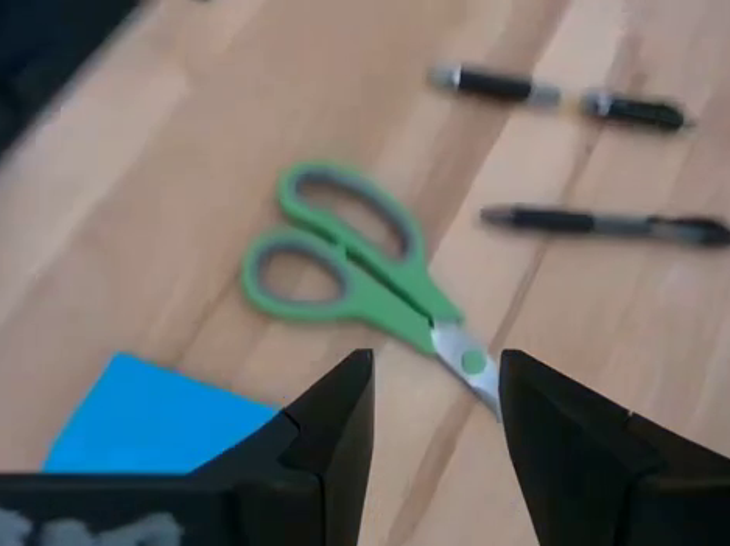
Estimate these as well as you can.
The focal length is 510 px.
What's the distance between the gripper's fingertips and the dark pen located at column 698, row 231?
Straight-line range from the fingertips to the dark pen located at column 698, row 231: 207 mm.
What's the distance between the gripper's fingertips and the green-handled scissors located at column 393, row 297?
Straight-line range from the fingertips to the green-handled scissors located at column 393, row 297: 108 mm.
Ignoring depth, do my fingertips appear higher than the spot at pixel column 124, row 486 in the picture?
Yes.
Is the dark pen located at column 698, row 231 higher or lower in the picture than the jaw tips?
The dark pen located at column 698, row 231 is higher in the picture.
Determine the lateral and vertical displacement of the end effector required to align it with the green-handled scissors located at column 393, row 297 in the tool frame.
To center the green-handled scissors located at column 393, row 297 on the tool axis, the gripper moves 8 mm left and 27 mm down.
